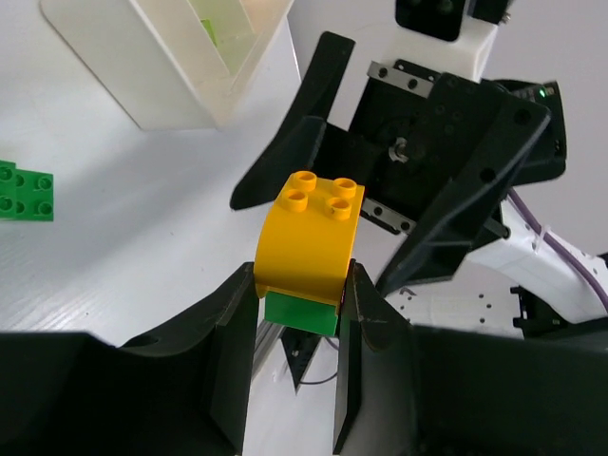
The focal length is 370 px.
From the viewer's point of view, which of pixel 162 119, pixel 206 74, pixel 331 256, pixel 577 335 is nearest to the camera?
pixel 331 256

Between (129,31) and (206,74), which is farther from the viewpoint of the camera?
(206,74)

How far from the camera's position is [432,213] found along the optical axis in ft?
0.573

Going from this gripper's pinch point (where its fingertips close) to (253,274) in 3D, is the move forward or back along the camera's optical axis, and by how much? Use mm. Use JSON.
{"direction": "back", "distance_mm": 20}

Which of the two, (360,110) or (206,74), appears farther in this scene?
(206,74)

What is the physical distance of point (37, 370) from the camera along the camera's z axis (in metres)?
0.033

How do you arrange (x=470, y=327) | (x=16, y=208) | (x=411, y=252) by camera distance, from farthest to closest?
(x=470, y=327) → (x=16, y=208) → (x=411, y=252)

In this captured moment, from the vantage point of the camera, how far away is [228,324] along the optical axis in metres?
0.086

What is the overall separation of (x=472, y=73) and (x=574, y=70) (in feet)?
1.738

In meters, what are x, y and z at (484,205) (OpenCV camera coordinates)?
(0.092, -0.013, 0.190)

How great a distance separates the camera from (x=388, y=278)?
159 mm

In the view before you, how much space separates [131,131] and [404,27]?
252mm

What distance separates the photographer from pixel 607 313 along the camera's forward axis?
38.3cm

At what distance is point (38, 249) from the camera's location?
0.873 feet

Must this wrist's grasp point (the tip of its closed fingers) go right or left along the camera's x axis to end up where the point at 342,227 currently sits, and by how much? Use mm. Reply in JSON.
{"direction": "right", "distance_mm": 19}

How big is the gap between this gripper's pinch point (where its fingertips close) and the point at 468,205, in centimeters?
9.8

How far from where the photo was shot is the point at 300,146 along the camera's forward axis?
219 mm

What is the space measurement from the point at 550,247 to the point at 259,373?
0.386 meters

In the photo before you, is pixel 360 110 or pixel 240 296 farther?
pixel 360 110

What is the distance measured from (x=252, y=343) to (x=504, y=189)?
5.74 inches

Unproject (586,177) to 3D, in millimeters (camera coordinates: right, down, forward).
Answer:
(500, -96, 653)

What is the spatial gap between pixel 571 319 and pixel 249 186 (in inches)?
15.99

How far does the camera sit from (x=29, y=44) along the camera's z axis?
0.869ft

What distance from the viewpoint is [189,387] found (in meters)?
0.060

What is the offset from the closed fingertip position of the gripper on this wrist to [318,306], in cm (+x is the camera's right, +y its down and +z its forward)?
(1.1, 1.0, -1.5)

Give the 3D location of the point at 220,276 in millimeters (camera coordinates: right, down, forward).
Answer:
(-102, 56, 458)

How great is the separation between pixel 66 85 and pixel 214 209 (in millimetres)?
199
